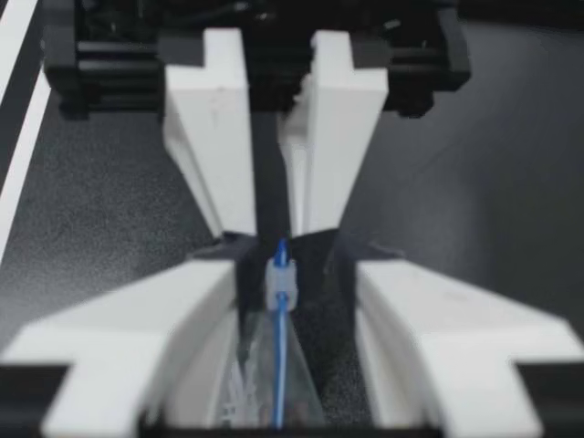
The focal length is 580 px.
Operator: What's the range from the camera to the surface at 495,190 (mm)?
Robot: Maybe 386 millimetres.
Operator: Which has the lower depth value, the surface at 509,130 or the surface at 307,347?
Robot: Looks like the surface at 307,347.
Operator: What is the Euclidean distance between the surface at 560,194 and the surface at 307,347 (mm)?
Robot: My estimate is 208 millimetres.
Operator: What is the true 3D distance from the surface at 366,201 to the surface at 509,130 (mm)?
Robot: I get 128 millimetres.
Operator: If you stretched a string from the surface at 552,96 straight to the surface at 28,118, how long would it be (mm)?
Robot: Just about 370 millimetres.
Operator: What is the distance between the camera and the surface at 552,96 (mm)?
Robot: Estimated at 436 millimetres.
